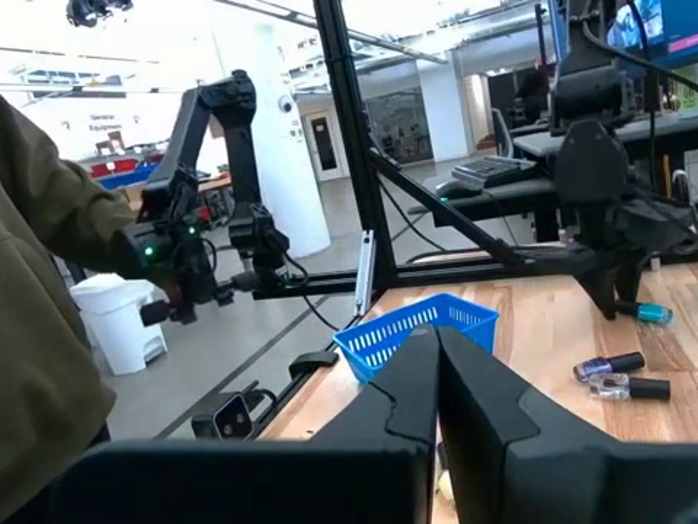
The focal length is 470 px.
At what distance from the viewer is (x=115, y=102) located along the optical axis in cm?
462.6

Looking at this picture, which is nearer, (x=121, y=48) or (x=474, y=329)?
(x=474, y=329)

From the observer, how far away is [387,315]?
0.55m

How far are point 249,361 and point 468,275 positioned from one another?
6.965 feet

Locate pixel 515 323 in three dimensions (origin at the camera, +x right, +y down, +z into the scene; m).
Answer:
(0.210, 0.078, 0.576)

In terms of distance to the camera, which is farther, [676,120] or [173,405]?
[173,405]

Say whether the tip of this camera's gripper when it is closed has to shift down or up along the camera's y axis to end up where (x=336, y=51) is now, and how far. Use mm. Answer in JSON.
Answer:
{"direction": "up", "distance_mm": 342}

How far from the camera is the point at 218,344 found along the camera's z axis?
121.03 inches

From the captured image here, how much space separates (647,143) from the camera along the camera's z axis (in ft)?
3.38

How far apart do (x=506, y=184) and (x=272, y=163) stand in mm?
2866

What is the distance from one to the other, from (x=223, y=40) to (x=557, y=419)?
13.828ft

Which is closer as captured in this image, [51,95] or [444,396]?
[444,396]

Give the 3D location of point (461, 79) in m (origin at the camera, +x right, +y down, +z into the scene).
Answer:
(1.136, -1.829, 4.634)

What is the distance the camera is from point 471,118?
4632 millimetres

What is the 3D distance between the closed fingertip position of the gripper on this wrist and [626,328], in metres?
0.49

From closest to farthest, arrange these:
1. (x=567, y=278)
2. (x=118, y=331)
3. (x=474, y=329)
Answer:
1. (x=474, y=329)
2. (x=567, y=278)
3. (x=118, y=331)

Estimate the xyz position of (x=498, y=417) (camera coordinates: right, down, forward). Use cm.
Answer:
(2.0, 2.1, 6.2)

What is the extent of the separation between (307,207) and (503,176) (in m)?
2.83

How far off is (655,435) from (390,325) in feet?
0.95

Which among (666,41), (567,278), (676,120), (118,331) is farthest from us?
(118,331)

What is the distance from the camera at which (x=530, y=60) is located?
4.54 metres

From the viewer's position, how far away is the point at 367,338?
21.31 inches

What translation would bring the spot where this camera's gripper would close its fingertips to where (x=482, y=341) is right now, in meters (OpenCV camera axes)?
(0.120, 0.064, 0.375)

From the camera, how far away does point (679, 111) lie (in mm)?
1081

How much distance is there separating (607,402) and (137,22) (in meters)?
4.91

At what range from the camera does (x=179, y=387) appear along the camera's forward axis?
2589mm

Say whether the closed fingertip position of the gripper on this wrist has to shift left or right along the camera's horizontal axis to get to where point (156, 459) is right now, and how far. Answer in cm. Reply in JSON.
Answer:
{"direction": "left", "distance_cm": 3.4}
